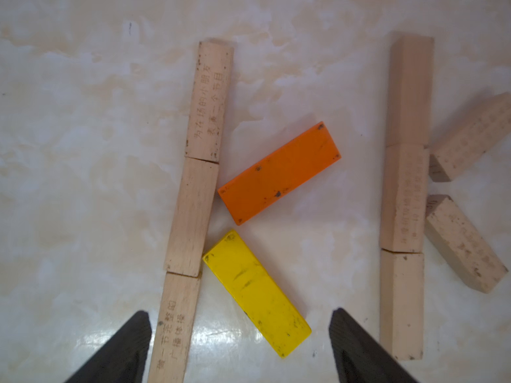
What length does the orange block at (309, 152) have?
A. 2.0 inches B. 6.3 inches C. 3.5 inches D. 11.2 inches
C
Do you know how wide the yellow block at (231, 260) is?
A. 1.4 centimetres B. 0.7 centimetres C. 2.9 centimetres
C
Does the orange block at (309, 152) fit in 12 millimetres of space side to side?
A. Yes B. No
B
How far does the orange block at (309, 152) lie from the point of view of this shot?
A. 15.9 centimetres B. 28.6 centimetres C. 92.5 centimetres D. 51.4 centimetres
A
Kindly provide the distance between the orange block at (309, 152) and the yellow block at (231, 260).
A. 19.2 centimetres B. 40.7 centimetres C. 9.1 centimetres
C
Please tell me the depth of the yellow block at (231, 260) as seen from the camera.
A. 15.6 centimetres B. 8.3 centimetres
A
